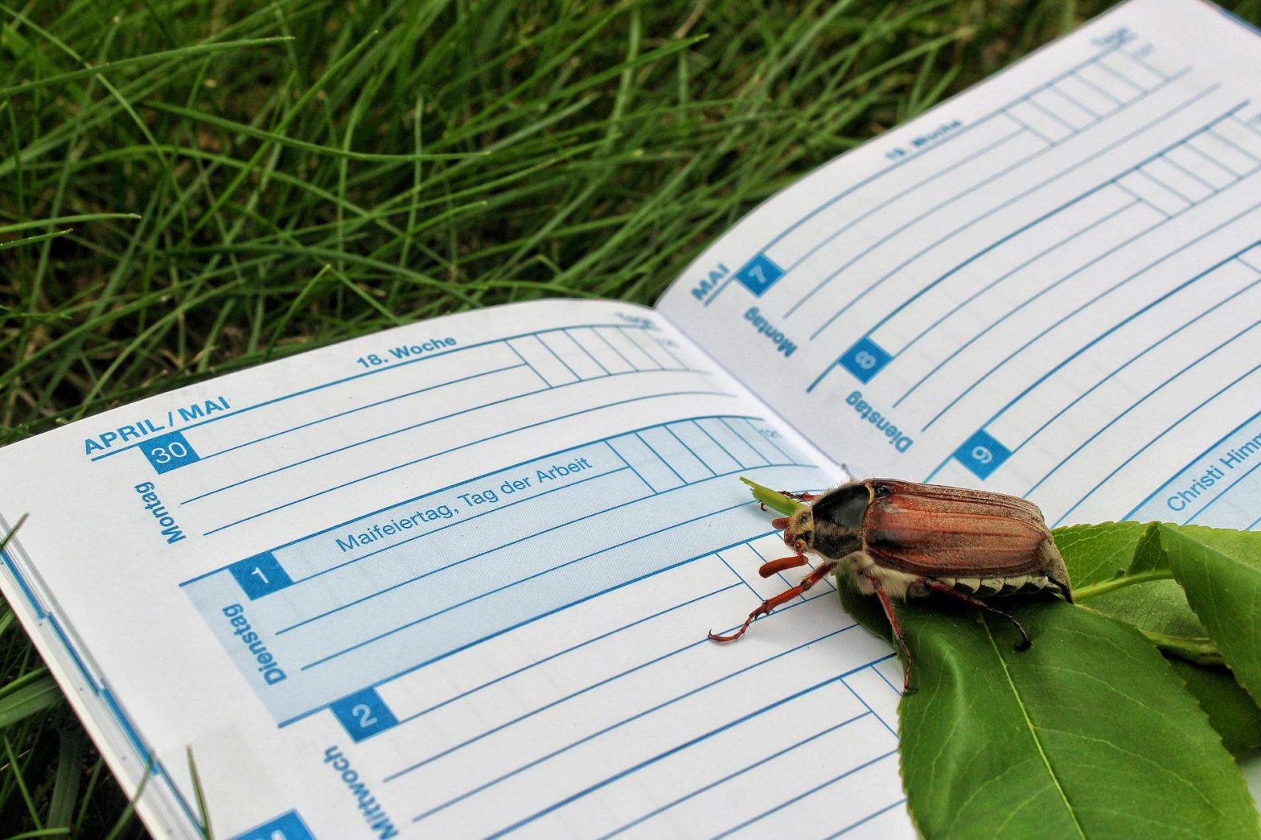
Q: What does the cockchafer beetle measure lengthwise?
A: Approx. 2.6 centimeters.
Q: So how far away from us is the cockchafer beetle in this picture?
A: Approx. 15.1 centimeters.
